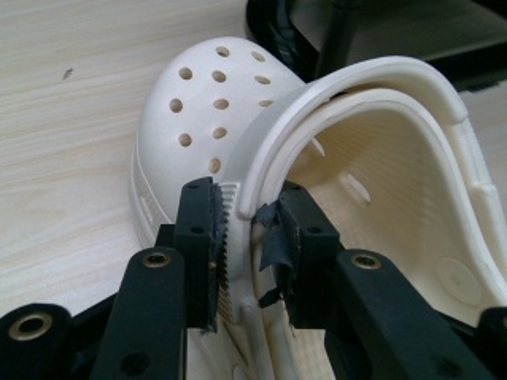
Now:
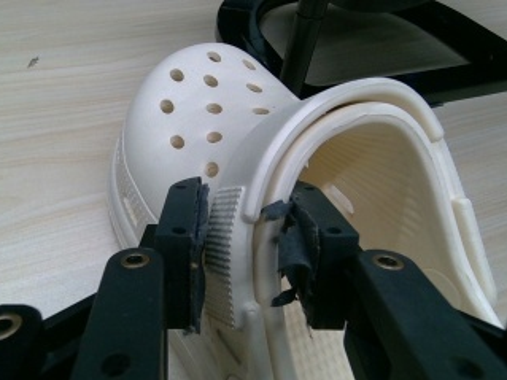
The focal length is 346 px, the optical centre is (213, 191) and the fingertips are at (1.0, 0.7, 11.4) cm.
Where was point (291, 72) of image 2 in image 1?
[328, 63]
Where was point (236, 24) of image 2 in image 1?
[264, 16]
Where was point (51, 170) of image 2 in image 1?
[91, 182]
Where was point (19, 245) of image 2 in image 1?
[67, 258]
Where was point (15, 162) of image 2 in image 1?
[57, 176]
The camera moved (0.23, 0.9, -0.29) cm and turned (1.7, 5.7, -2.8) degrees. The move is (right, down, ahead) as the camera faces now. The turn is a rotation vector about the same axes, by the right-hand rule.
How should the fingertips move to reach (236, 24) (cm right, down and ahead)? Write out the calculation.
Match in image 1: (264, 16)
Lens distortion: small
With the camera's turn undone = (264, 16) rotated by (-1.7, -5.7, 2.8) degrees = (237, 32)
Parallax in y = 32 − 24 = 8 px, too small to triangulate
Depth by eye ≈ 31.5 cm
Right of the camera = (x − centre x) × depth / focal length = (236 − 213) × 31.5 / 346 = 2.1 cm
Down from the camera = (y − centre y) × depth / focal length = (24 − 191) × 31.5 / 346 = -15.2 cm
From the fingertips = (right, down, depth) − fingertips = (2.1, -15.2, 31.5) − (1.0, 0.7, 11.4) = (1.1, -15.9, 20.1) cm
Would the fingertips close on that exact spot? no
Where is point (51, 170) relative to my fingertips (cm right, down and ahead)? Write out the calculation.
Match in image 1: (91, 182)
Lens distortion: small
With the camera's turn undone = (91, 182) rotated by (-1.7, -5.7, 2.8) degrees = (51, 185)
Parallax in y = 185 − 170 = 15 px
Pixels from centre = 185 − 191 = -6 px
Depth = (focal length × move down − pixels from centre × move ahead) / parallax = (346 × 0.9 − (-6) × (-0.29)) / 15 = (311.4 − 1.74) / 15 = 309.66 / 15 = 20.6 cm
Right of the camera = (x − centre x) × depth / focal length = (51 − 213) × 20.6 / 346 = -9.6 cm
Down from the camera = (y − centre y) × depth / focal length = (170 − 191) × 20.6 / 346 = -1.3 cm
From the fingertips = (right, down, depth) − fingertips = (-9.6, -1.3, 20.6) − (1.0, 0.7, 11.4) = (-10.6, -2.0, 9.2) cm
Would the fingertips close on that exact spot? no
